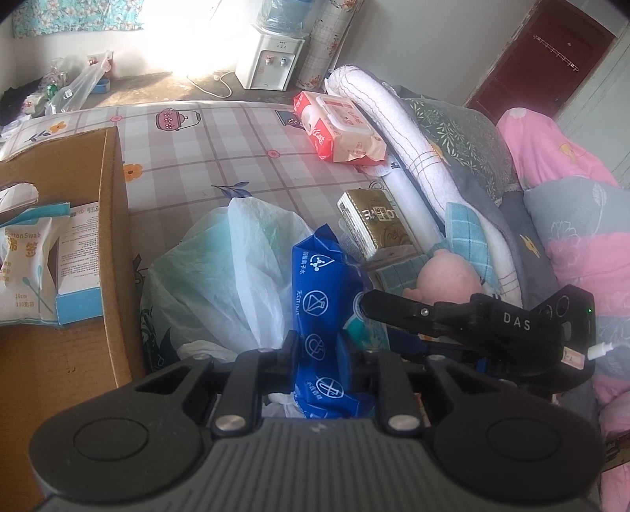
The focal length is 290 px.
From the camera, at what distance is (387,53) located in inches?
64.35

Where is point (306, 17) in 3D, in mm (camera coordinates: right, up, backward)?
(-64, 1349, -1164)

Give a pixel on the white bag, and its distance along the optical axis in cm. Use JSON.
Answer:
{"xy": [221, 275], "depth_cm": 19.0}

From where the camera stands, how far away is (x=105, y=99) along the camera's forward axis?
3.305ft

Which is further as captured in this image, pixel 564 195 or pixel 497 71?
pixel 497 71

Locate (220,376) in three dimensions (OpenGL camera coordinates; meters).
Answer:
(-0.032, -0.036, -0.088)

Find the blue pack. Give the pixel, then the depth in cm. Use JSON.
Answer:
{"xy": [320, 312], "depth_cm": 14.5}

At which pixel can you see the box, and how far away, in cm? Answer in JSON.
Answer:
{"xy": [113, 237], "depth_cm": 15.3}

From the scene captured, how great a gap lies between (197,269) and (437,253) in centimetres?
28.5

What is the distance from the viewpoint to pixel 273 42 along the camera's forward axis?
117.4cm

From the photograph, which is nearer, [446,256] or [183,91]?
[446,256]

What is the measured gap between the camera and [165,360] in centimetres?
16.6

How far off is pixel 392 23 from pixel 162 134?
1903 millimetres

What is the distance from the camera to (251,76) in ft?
4.371

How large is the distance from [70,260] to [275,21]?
1.523 metres

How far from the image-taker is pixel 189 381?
7.4 cm

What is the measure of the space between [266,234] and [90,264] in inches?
6.89

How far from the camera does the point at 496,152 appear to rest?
611mm

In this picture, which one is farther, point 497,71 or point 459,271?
point 497,71

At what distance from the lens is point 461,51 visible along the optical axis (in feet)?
5.619
